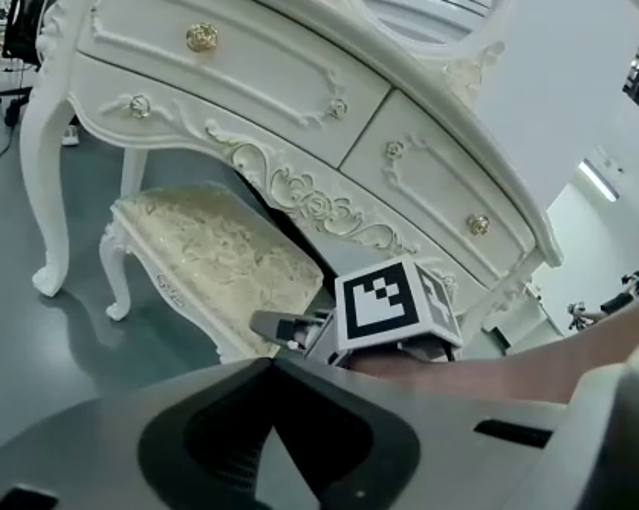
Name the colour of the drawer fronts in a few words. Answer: White or off-white
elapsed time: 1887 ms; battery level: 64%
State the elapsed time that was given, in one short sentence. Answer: The elapsed time is 1887 ms.
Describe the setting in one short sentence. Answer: It is an indoor room with white walls, a smooth grey floor and ornate furniture.
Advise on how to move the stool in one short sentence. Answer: Grip it firmly by its frame and pull it out slowly so its curved legs don't knock against the table.
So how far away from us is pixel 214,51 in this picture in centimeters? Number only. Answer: 17.2
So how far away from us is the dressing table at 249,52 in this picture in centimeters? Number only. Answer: 18.3
